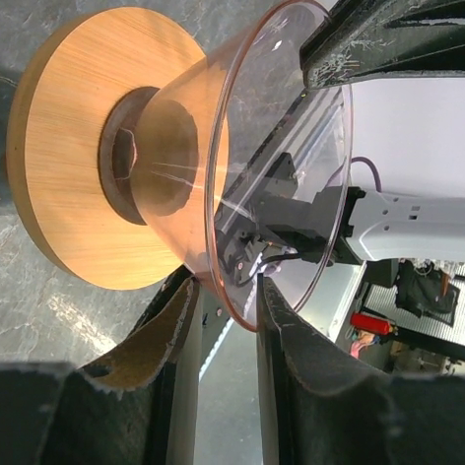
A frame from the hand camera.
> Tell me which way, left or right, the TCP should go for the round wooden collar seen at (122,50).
For alignment with the round wooden collar seen at (122,50), the direction of travel is left.
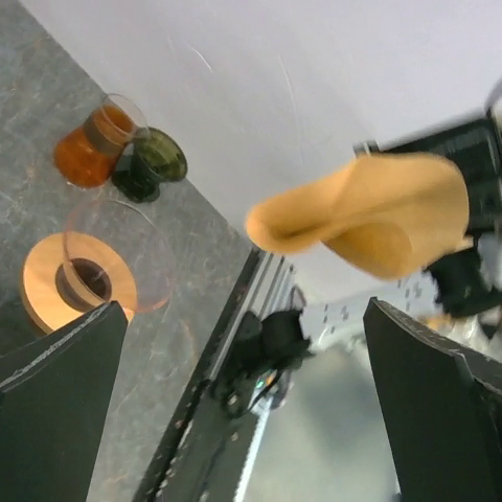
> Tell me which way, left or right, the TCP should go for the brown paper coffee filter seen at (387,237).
For alignment with the brown paper coffee filter seen at (387,237), the direction of travel is right.
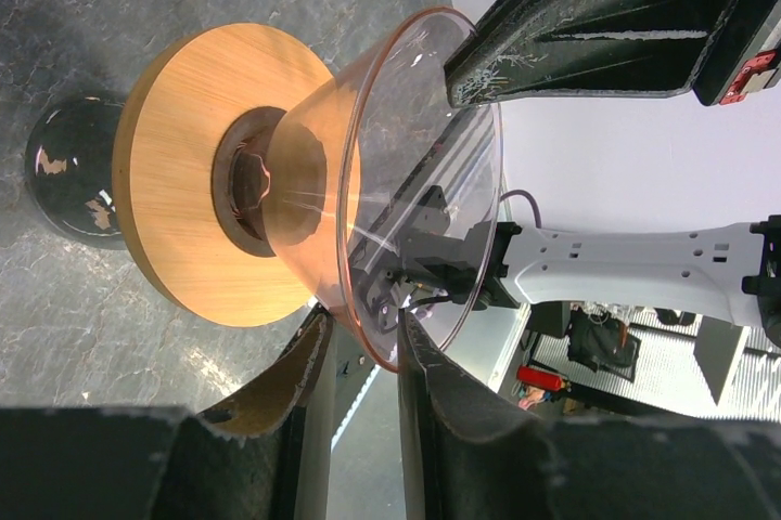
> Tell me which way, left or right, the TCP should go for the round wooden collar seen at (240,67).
For alignment with the round wooden collar seen at (240,67), the direction of travel is left.
